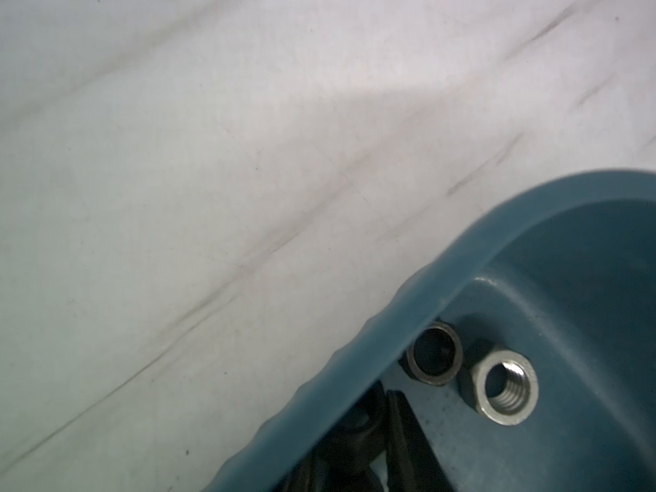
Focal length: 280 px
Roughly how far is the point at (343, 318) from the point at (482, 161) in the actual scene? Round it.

Roughly 8 cm in a straight line.

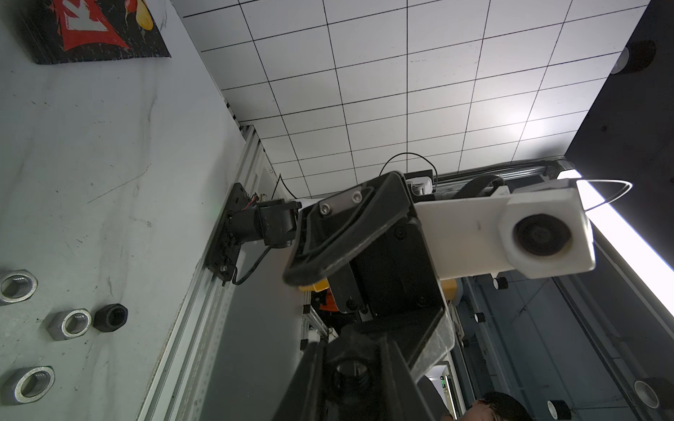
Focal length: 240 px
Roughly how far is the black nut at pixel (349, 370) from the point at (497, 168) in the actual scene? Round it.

Roughly 90 cm in a straight line.

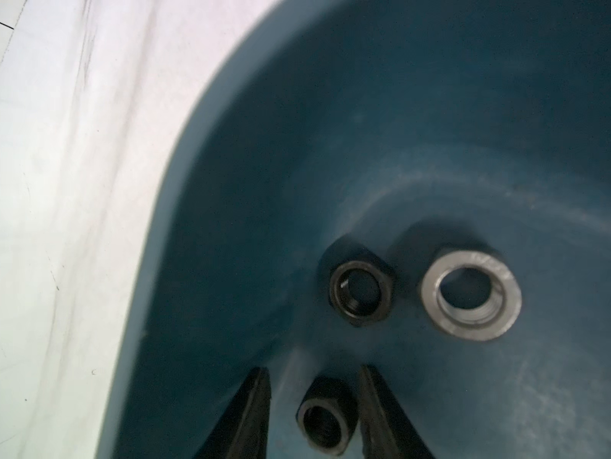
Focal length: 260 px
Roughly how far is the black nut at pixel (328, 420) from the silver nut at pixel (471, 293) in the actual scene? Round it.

Roughly 7 cm in a straight line.

